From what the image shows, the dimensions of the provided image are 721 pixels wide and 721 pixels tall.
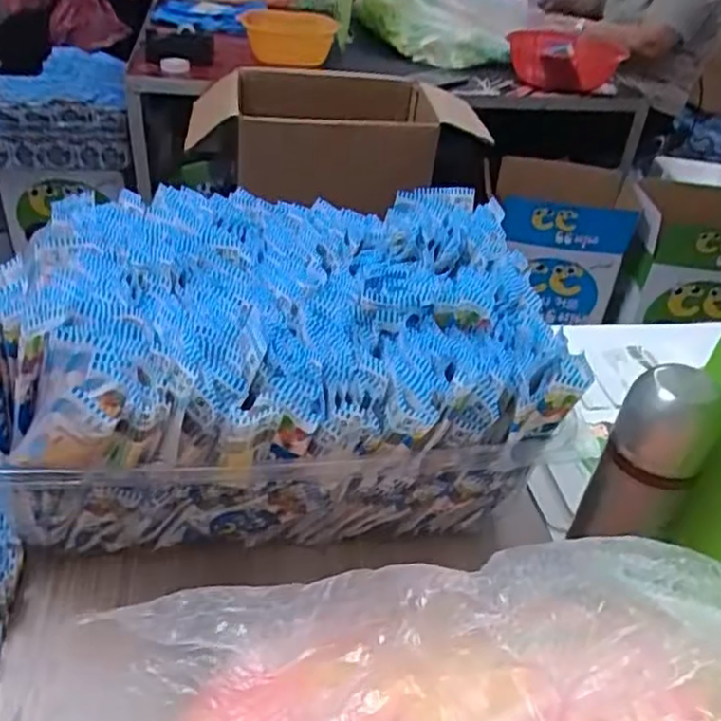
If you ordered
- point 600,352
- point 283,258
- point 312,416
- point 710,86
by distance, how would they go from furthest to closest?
point 710,86 > point 600,352 > point 283,258 > point 312,416

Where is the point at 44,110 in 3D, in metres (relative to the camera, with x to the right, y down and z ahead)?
(-0.680, -0.537, 1.498)

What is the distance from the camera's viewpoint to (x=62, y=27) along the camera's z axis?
1.853 meters

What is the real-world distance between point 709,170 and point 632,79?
0.411 meters

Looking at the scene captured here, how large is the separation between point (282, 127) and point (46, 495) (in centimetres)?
99.5

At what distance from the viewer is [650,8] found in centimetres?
176.5

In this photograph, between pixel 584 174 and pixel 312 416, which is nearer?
pixel 312 416

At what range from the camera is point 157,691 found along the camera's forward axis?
0.366 m

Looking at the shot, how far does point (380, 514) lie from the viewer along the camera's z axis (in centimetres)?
54.3

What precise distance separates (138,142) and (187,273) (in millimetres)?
1675

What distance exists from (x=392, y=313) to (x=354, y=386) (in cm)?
7.6

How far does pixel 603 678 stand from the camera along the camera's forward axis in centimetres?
30.2

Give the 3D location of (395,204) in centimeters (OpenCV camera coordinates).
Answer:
(3.4, -15.5, 69.3)

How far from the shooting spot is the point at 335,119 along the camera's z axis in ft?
4.361

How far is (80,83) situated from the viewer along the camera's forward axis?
65.45 inches

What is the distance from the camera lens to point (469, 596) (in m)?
0.321

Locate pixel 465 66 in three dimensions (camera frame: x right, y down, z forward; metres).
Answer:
(0.257, -0.719, 1.707)

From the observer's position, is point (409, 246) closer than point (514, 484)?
No

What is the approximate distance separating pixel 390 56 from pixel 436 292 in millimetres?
1328

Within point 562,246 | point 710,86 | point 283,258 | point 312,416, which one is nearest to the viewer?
point 312,416

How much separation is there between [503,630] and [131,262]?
385mm

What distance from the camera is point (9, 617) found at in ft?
1.617

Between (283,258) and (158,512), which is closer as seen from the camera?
(158,512)
